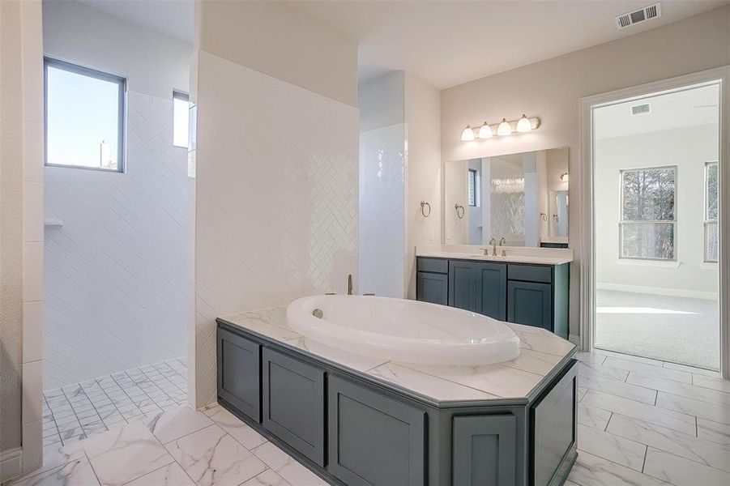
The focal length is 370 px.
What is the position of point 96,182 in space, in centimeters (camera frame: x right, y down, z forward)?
(-206, -46, 284)

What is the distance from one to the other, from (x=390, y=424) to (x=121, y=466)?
4.38ft

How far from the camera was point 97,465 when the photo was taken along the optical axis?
5.73ft

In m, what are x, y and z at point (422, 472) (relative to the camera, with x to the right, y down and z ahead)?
(0.20, 0.79, 1.28)

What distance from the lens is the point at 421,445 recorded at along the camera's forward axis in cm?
128

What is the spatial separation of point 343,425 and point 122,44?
3314mm

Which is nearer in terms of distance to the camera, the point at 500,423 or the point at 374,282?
the point at 500,423

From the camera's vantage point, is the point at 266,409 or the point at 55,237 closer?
the point at 266,409

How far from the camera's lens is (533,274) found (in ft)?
10.7

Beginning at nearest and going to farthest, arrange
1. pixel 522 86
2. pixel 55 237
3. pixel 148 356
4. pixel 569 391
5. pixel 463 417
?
pixel 463 417, pixel 569 391, pixel 55 237, pixel 148 356, pixel 522 86

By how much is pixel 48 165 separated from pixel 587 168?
14.4ft

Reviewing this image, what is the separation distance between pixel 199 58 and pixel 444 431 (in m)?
2.38

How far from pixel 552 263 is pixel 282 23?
2.88 m

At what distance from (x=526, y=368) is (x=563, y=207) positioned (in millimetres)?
2595

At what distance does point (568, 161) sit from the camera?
356 cm

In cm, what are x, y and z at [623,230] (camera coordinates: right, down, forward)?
(464, -23, 664)

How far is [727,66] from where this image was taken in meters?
2.77

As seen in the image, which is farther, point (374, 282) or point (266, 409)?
point (374, 282)

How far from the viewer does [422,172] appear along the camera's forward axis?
4.17 m

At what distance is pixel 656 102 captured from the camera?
478cm

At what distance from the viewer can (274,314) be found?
96.3 inches

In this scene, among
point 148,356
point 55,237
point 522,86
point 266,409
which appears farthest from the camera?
point 522,86

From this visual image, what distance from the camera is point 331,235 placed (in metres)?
3.07
